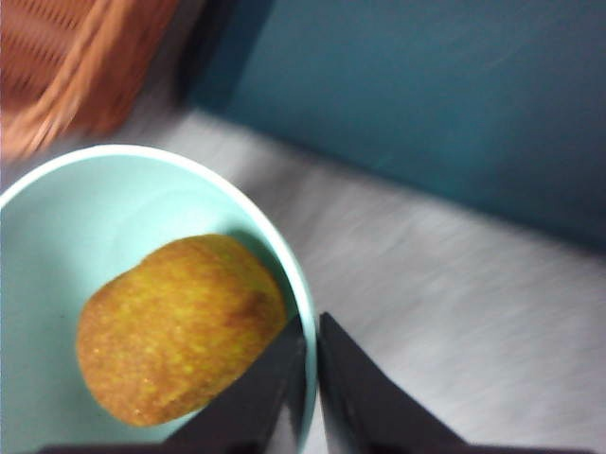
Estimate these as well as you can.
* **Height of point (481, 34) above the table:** 0 mm
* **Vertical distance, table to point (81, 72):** 58 mm
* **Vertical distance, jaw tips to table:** 80 mm
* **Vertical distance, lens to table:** 203 mm
